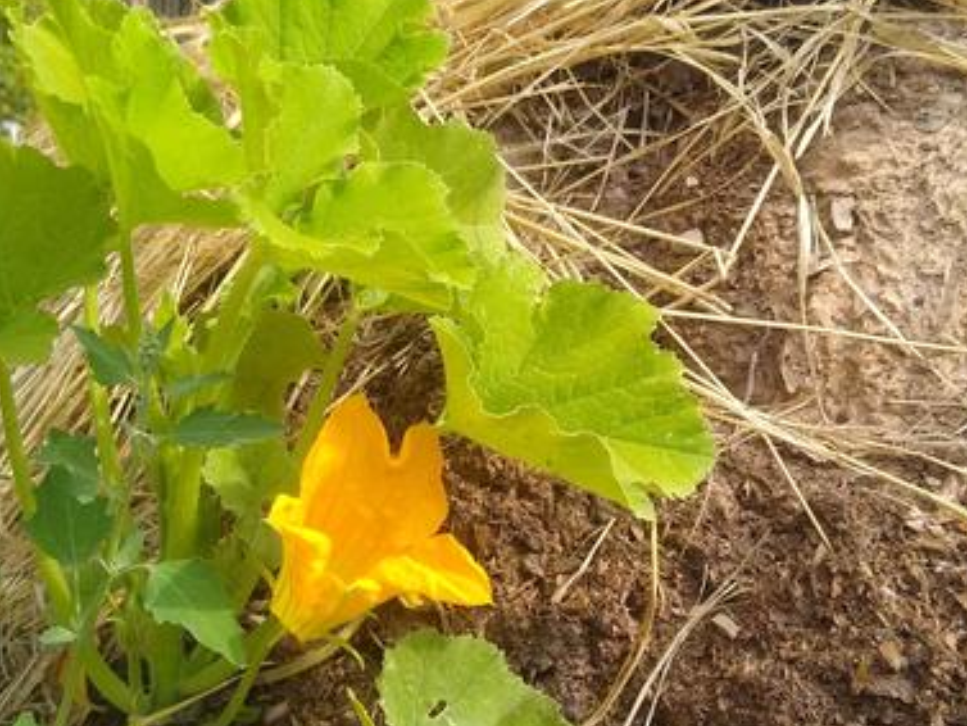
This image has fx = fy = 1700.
Q1. Tell me if point (940, 637) is farther away than point (904, 373). Return JSON.
A1. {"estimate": false}

Q2. how far away is the yellow squash flower at (368, 527) from the camera in this shot
Give it in mm. A rough figure will do. Return JSON.
A2. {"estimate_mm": 784}

Q3. Is the plant stem at (29, 496) more distant from the camera than 470mm? Return JSON.
A3. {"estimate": true}

Q4. Report the depth value at point (616, 401). Give it in mm. A rough figure will do. Return JSON.
A4. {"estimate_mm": 800}

Q5. How far is the plant stem at (29, 496) from the yellow squash flower at (368, 527)? Give it in mm. A rough figure will do. Return JSON.
A5. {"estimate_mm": 153}

Q6. What depth would a depth sensor at the camera report for point (768, 642)? Give it in mm. A rough figure will do. Return JSON.
A6. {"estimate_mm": 838}

Q7. How far does point (904, 373) sit from point (768, 642)? Give it in mm. A rough figure will do. Return JSON.
A7. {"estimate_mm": 204}

